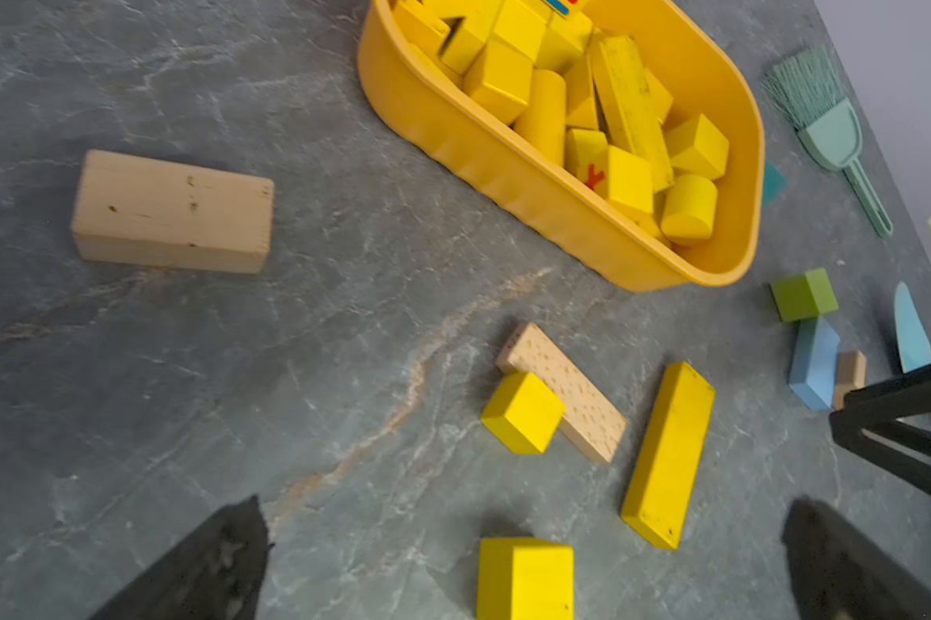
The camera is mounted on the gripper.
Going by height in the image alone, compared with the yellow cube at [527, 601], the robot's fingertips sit higher.
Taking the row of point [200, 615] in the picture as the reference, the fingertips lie above it.
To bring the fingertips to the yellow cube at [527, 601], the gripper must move 0.7 centimeters right, 13.0 centimeters down and 6.5 centimeters forward.
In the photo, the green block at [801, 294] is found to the right of the gripper.
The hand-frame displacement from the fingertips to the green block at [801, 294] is 21.4 centimeters right, 12.6 centimeters down and 26.8 centimeters forward.
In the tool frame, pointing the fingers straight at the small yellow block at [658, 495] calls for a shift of 7.8 centimeters right and 15.3 centimeters down.
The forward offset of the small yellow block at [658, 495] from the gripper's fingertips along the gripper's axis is 12.9 centimeters.
